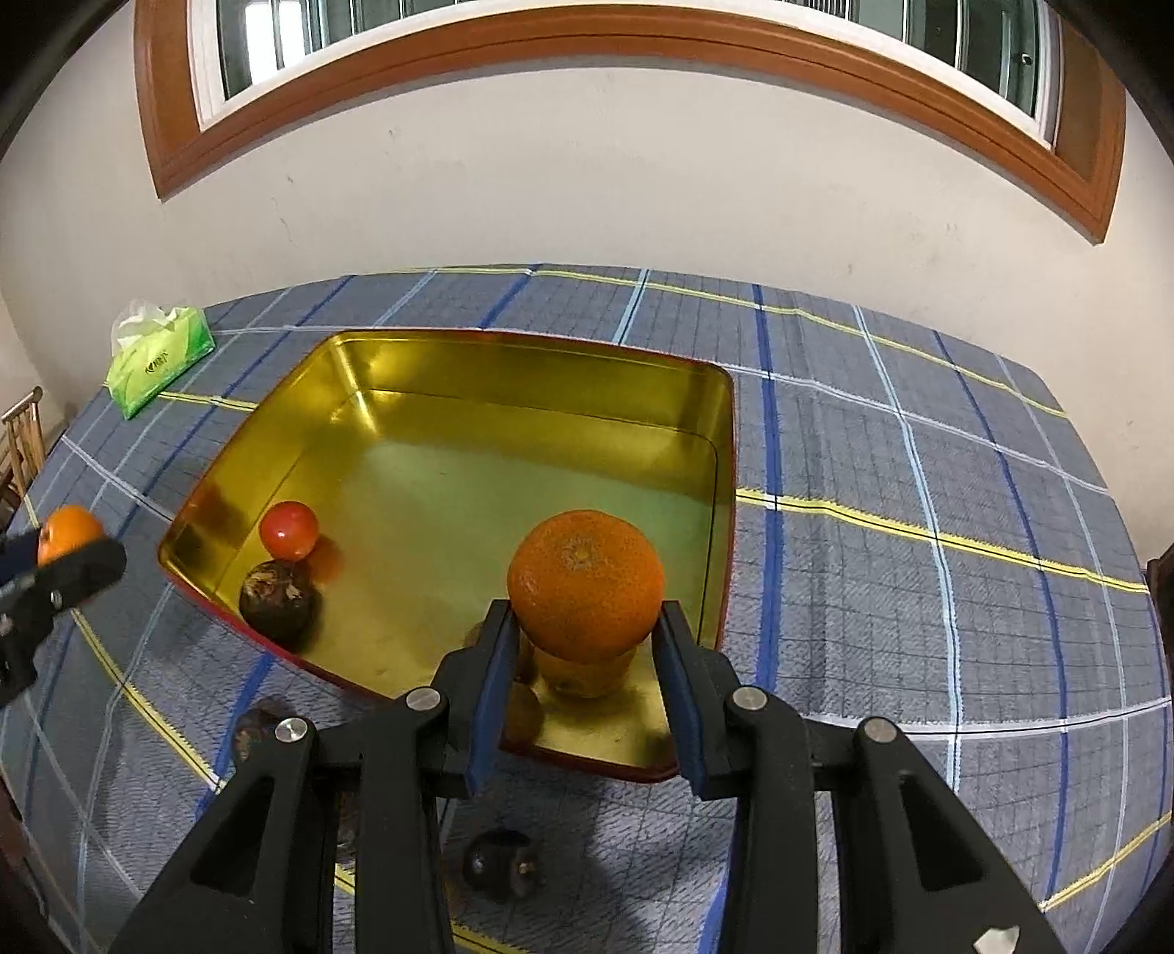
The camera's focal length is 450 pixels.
How wide should I open the fingers to get around the orange seen at (585, 581)? Reply in plain English.
To fit around the orange seen at (585, 581), the fingers should spread 3.7 cm.
Range to the red tomato seen at (287, 528)? Reply in plain English.
In camera coordinates, the red tomato seen at (287, 528) has a depth of 17.3 cm.
In this picture, how far from the camera is the orange seen at (585, 581)? Reply in plain English.
The orange seen at (585, 581) lies at roughly 10.3 cm from the camera.
